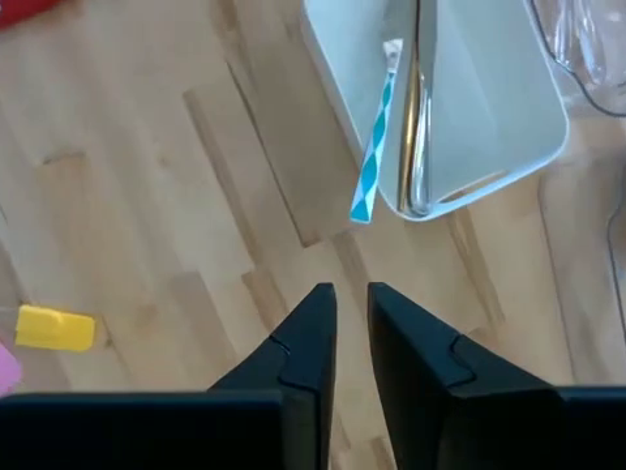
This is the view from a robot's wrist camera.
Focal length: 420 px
The z-distance from the camera to the blue-striped straw at (374, 144) is 29.2 centimetres.
The thin metal utensil at (416, 118) appears at a camera distance of 29.7 centimetres.
The depth of the point at (537, 188) is 37.2 centimetres.
The depth at the point at (90, 37) is 33.0 centimetres.
Measured from the camera, the point at (166, 60) is 33.6 centimetres away.
The direct distance between the thin metal utensil at (416, 118) and the blue-striped straw at (374, 144) works out to 3.6 centimetres.
The distance between the lens and the point at (65, 163) is 33.7 centimetres.
